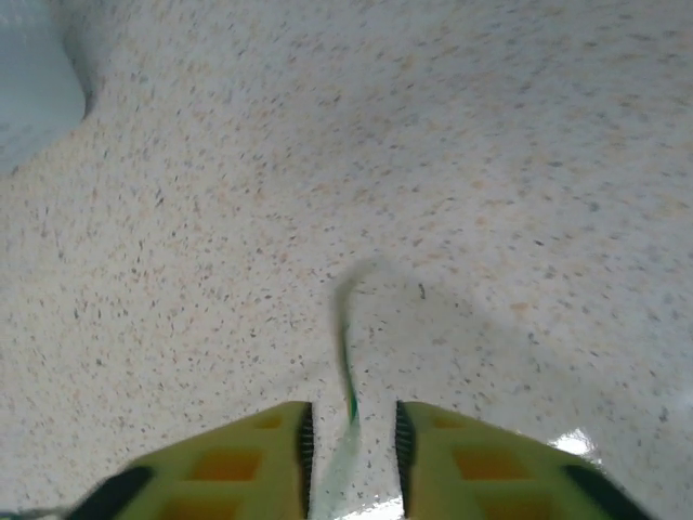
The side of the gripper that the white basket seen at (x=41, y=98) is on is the left.
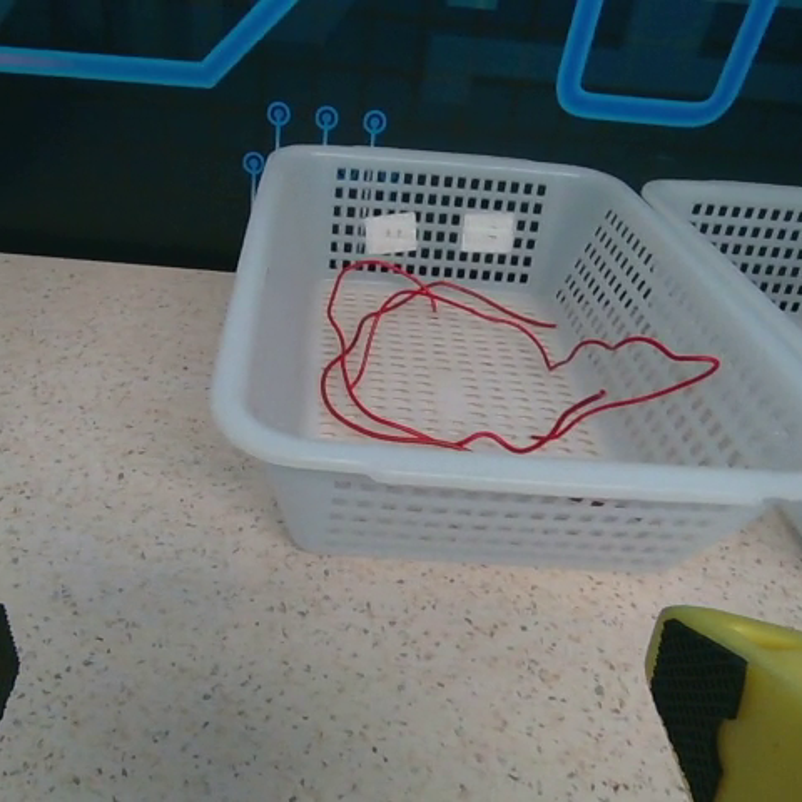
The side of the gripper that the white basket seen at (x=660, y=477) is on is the right.
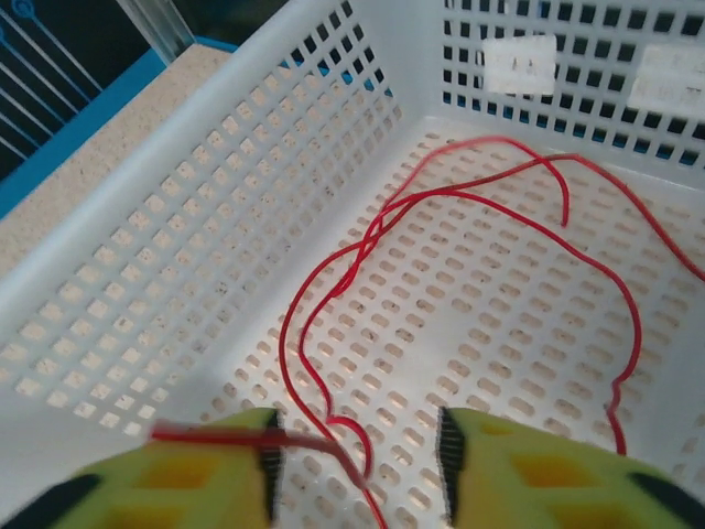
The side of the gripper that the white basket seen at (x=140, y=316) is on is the left.
